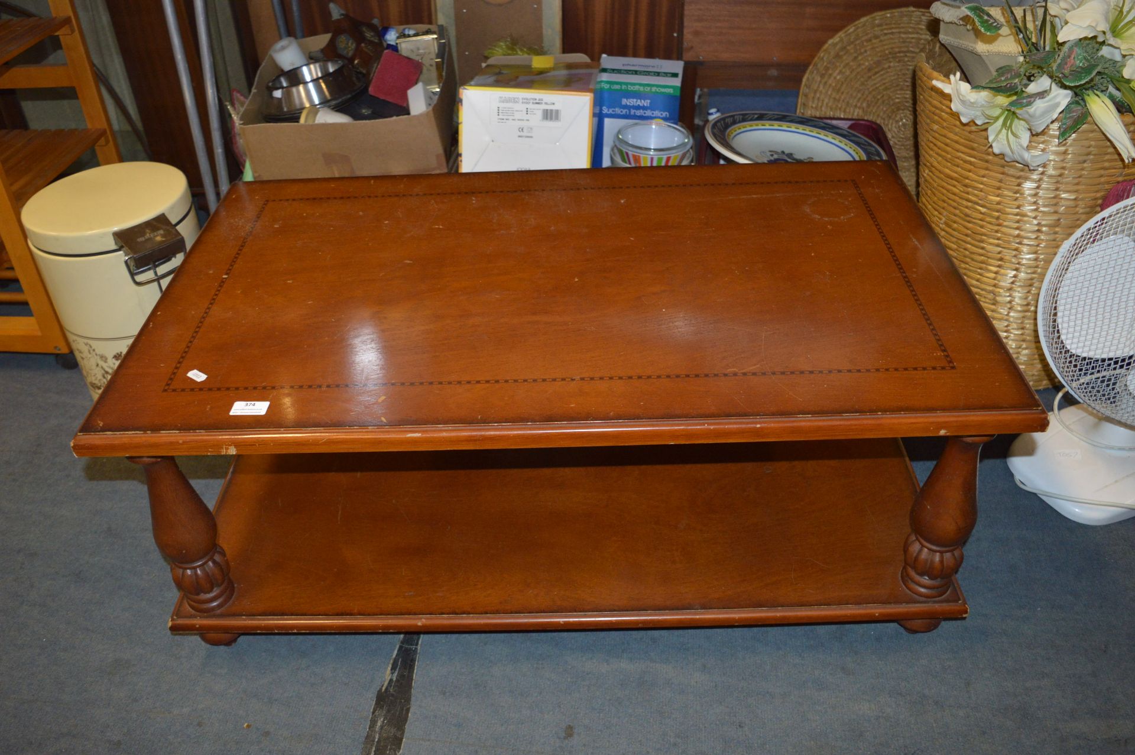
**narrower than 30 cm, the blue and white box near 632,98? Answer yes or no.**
Yes

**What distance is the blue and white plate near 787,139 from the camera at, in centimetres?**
203.3

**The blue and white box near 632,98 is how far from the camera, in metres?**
2.073

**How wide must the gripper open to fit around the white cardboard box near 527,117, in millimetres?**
229

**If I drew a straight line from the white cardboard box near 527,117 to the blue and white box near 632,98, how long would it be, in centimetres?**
20.8

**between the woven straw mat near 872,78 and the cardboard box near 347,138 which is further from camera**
woven straw mat

